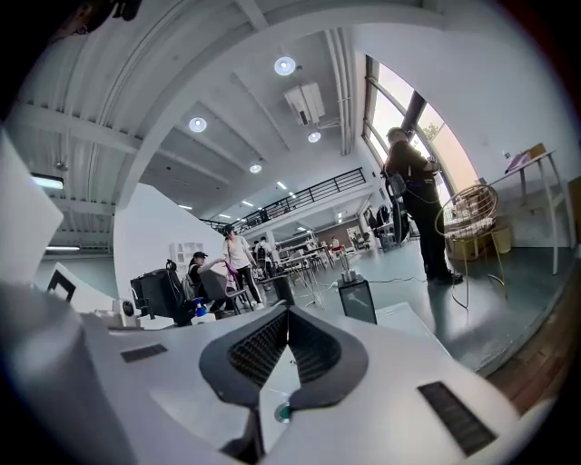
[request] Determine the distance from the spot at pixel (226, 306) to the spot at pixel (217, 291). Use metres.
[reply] Roughly 1.0 m.
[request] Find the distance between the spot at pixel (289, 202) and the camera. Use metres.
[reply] Roughly 6.8 m.
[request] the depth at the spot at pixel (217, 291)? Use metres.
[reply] Roughly 1.5 m.
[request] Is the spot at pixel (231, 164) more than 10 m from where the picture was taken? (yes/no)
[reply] No.
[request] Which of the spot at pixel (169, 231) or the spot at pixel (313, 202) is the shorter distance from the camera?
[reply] The spot at pixel (169, 231).
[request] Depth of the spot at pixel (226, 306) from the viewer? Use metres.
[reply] Roughly 2.3 m.
